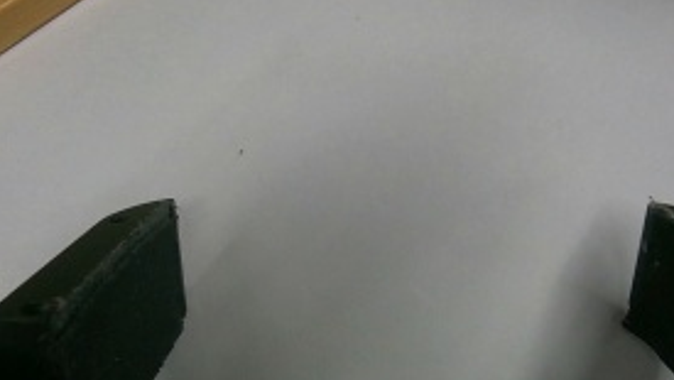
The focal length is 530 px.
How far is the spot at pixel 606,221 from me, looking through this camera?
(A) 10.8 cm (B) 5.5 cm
(A)

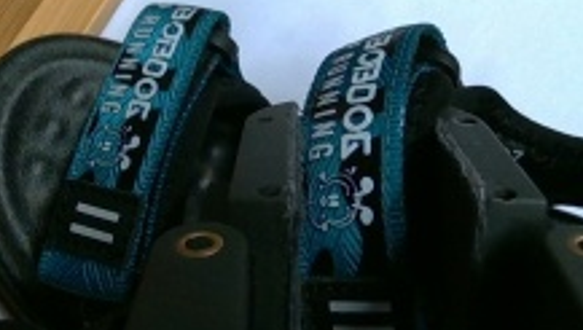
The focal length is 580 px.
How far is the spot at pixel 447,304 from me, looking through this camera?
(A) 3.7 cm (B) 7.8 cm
(B)

